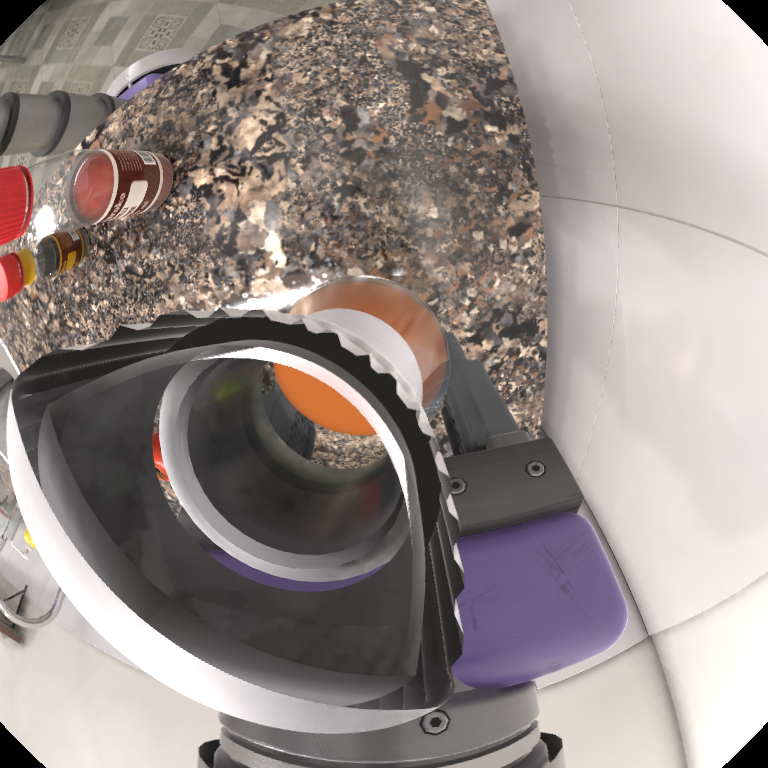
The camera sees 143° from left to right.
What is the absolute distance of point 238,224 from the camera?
21.0cm

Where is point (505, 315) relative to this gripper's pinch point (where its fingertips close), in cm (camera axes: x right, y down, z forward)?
(12.2, -5.9, 12.2)

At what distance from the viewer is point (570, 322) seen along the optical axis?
1.120ft

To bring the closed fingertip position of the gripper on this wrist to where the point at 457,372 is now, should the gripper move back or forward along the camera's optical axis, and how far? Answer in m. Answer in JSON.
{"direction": "back", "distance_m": 0.040}

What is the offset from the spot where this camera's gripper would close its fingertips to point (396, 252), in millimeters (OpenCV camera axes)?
(16, -101, 84)

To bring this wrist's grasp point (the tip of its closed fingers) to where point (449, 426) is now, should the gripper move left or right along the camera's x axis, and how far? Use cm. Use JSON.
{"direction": "right", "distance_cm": 3.2}

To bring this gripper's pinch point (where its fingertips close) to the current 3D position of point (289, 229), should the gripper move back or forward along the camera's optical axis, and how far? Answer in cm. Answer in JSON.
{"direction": "forward", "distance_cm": 6.5}

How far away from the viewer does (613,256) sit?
21.9 cm

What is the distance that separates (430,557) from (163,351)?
0.030 meters

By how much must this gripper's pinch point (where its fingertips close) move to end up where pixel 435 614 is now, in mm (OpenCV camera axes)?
(9, 24, -136)

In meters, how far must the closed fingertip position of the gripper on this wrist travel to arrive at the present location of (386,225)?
0.139

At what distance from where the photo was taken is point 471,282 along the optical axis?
0.838 feet

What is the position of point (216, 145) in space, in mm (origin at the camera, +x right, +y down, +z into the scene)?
(-134, -190, 168)

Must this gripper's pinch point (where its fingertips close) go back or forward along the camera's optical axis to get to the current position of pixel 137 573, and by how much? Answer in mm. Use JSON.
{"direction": "back", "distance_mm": 142}

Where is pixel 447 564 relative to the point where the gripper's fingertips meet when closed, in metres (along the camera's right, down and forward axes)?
(0.010, 0.019, -0.135)

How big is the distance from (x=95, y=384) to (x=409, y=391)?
0.077 ft

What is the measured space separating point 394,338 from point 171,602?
2.11 inches

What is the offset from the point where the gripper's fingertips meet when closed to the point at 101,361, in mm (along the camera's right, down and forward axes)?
(-13, 6, -139)

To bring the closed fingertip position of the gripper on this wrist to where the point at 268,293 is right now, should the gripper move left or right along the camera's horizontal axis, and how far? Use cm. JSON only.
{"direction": "left", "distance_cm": 9.4}

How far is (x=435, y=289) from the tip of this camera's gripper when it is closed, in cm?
13.8
